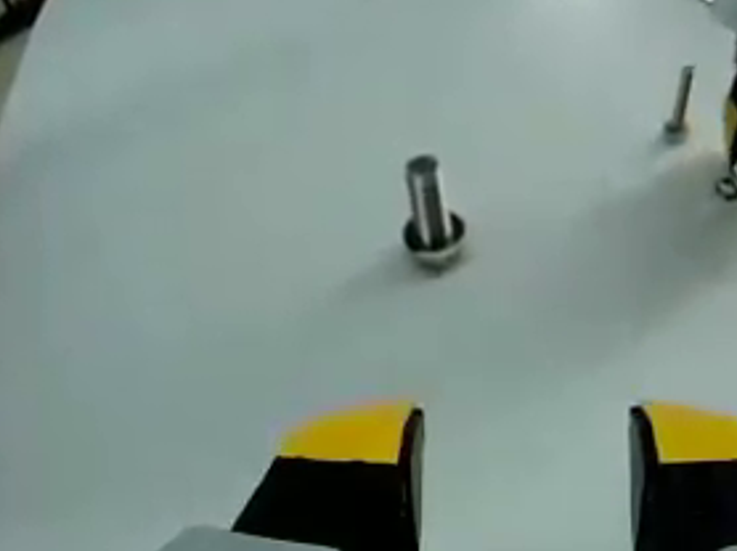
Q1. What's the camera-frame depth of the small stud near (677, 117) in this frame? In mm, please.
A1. Approx. 326 mm

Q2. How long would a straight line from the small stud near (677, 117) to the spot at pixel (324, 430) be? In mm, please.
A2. Approx. 337 mm

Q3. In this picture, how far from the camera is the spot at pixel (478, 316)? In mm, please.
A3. Approx. 300 mm

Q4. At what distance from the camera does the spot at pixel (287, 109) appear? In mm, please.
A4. Approx. 449 mm

